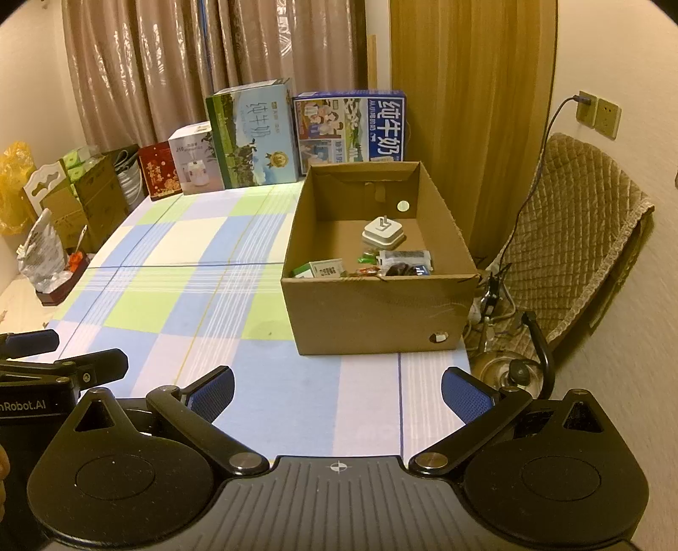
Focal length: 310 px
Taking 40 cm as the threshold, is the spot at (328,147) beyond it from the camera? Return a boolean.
true
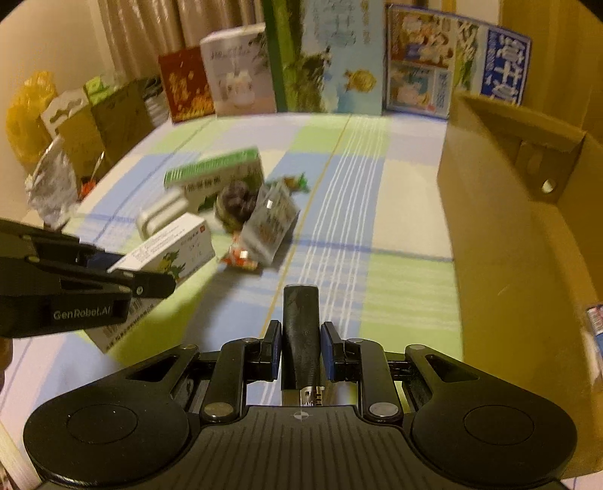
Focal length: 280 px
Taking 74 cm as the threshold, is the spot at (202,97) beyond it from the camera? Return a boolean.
false
